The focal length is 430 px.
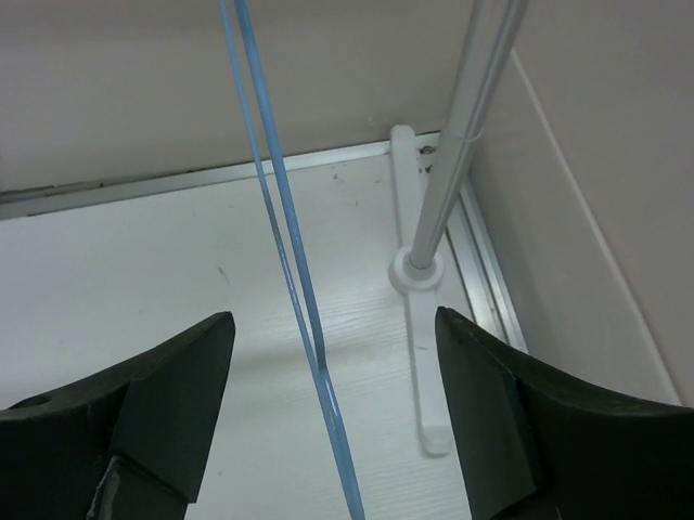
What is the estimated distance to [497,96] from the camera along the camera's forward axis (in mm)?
468

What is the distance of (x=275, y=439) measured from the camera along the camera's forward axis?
415mm

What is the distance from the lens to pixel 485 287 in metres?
0.484

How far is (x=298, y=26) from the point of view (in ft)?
1.298

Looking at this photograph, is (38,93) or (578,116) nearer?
(578,116)

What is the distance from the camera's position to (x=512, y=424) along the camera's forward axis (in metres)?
0.080

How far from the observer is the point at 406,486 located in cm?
40.1

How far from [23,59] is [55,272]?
219 millimetres

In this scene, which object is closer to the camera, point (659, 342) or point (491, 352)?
point (491, 352)

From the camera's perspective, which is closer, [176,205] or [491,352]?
[491,352]

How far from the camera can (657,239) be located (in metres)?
0.286

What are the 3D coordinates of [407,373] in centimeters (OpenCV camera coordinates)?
(5.9, 11.3, 43.9)

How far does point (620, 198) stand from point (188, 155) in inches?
18.16

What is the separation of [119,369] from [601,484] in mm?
91

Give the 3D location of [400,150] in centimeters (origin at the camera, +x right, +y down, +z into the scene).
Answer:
(6.2, -13.6, 51.6)

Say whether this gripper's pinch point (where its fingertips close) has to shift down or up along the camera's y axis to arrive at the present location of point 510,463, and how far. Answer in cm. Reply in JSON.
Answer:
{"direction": "down", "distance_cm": 2.0}

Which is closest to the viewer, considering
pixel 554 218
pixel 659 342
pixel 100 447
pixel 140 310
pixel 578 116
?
pixel 100 447

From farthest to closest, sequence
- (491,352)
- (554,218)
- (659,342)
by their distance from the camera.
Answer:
(554,218) > (659,342) > (491,352)

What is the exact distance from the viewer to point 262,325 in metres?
0.455

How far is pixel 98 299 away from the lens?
46.4 centimetres

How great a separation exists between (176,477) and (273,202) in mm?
431

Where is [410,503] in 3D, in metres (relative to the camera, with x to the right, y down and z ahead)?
(0.057, 0.224, 0.396)

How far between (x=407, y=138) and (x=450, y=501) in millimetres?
393

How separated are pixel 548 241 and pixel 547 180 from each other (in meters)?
0.059

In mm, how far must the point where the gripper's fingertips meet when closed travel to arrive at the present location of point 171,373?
63

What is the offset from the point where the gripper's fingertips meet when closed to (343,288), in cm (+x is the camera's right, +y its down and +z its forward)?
(-0.1, 0.9, 32.2)

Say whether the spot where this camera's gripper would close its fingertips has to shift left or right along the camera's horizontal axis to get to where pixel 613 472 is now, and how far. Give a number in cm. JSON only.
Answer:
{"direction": "right", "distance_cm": 3.9}
